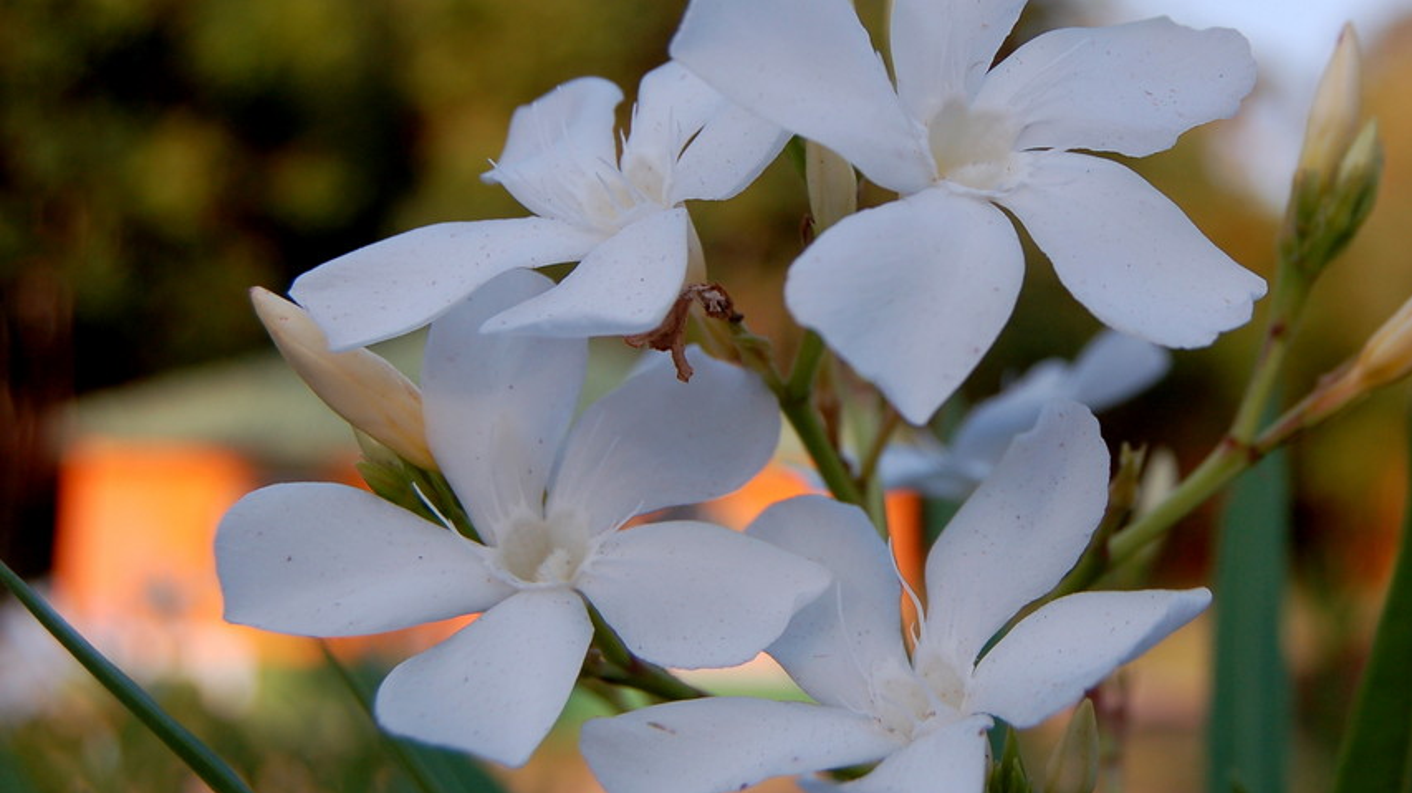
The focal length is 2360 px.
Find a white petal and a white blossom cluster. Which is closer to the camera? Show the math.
White petal: at (720, 749), depth: about 18.0 cm
White blossom cluster: at (722, 421), depth: about 20.2 cm
Compare the depths: 18.0 < 20.2
Closer to the camera: white petal
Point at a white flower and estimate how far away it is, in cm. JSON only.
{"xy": [899, 681], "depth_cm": 19.3}
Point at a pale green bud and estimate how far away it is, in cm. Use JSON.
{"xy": [350, 379], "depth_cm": 20.9}
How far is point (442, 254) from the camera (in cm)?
19.9
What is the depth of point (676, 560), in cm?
19.1
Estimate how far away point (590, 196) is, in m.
0.213
